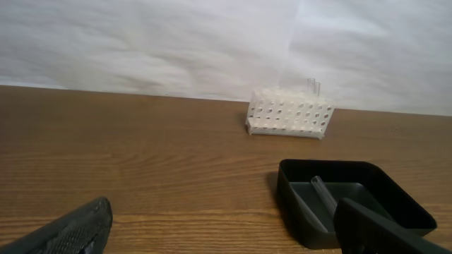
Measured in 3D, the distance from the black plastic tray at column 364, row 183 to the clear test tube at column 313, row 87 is 13.8in.
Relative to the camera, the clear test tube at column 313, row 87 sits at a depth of 26.4in.
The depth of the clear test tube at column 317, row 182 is 14.9in.
